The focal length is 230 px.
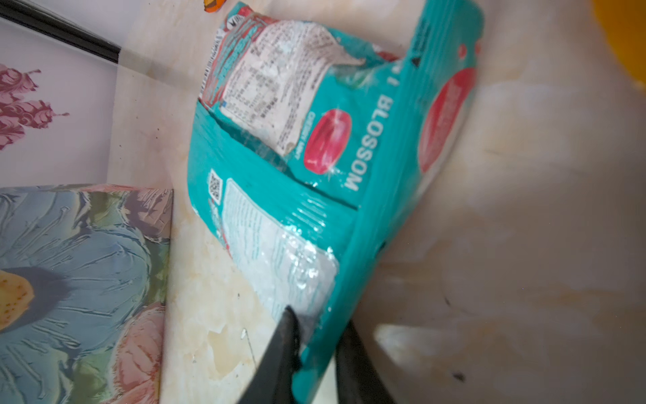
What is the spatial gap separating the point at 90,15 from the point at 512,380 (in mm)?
837

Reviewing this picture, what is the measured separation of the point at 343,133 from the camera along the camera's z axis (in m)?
0.067

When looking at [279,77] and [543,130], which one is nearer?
[543,130]

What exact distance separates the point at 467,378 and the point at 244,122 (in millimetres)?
113

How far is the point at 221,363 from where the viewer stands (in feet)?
0.510

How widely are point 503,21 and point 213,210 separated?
130 millimetres

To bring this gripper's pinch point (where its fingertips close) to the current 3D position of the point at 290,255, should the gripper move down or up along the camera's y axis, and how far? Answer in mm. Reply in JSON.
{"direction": "up", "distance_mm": 30}

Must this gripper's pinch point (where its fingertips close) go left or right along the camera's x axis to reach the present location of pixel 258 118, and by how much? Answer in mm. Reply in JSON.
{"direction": "left", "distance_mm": 21}

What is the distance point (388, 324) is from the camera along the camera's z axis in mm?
85

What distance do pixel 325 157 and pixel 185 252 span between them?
0.195m

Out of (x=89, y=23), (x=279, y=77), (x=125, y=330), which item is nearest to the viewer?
(x=279, y=77)

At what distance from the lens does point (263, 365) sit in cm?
6.6

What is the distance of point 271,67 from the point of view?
89mm

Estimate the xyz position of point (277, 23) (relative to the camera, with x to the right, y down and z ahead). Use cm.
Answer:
(-1.5, -6.6, 9.5)

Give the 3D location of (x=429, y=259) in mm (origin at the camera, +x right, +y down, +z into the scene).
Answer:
(40, 22, 78)

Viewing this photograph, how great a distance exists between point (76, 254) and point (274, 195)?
19.0cm

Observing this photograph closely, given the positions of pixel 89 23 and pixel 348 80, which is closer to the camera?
pixel 348 80

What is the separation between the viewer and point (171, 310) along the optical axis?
0.218 metres

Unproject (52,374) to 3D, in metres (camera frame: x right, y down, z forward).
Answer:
(-0.173, 0.114, 0.150)

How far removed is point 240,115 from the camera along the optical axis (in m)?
0.097

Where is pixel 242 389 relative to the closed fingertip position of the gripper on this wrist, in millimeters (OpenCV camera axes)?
(-42, 62, 43)

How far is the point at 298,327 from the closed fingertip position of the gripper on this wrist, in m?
0.020

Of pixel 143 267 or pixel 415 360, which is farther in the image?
pixel 143 267

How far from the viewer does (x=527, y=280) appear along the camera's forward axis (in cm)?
6.2

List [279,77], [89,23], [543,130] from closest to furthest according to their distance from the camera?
[543,130] < [279,77] < [89,23]

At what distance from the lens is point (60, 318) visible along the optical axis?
0.155 metres

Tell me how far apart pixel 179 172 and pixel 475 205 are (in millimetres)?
252
